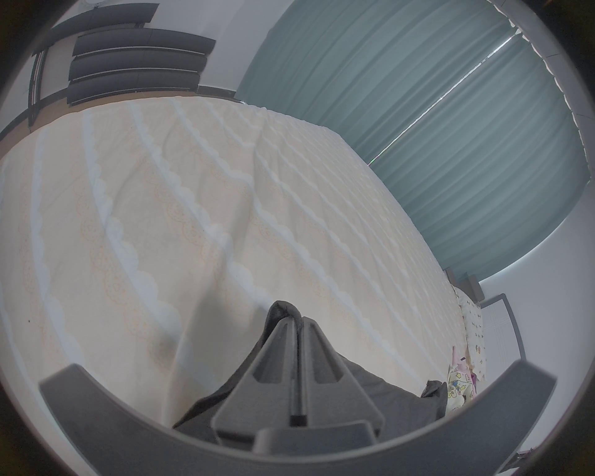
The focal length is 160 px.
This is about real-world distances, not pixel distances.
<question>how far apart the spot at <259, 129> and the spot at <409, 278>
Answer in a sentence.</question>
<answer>As the crow flies, the spot at <259, 129> to the spot at <409, 278> is 53.7 centimeters.</answer>
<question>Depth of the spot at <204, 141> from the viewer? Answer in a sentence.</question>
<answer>In this image, the depth of the spot at <204, 141> is roughly 20.0 centimeters.</answer>
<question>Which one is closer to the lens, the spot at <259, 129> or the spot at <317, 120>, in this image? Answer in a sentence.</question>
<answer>Of the two, the spot at <259, 129> and the spot at <317, 120>, the one nearest the camera is the spot at <259, 129>.</answer>
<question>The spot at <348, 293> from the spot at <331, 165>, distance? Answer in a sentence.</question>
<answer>Going straight from the spot at <348, 293> to the spot at <331, 165> covers 38.9 centimeters.</answer>
